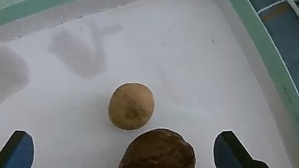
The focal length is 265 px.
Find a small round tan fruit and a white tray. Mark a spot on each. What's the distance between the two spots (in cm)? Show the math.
Small round tan fruit: at (130, 106), depth ~ 13.6 cm
White tray: at (261, 30), depth ~ 14.5 cm
Offset in the image plane ~ 9.1 cm
Depth offset = 14.5 - 13.6 = 0.9 cm
Total distance = sqrt(offset in the image plane**2 + depth offset**2) = sqrt(9.1**2 + 0.9**2) = 9.1 cm
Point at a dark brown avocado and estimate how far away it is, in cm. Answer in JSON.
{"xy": [154, 167], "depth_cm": 11.6}
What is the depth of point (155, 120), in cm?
15.4
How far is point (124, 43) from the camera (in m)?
0.175
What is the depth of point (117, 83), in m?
0.164
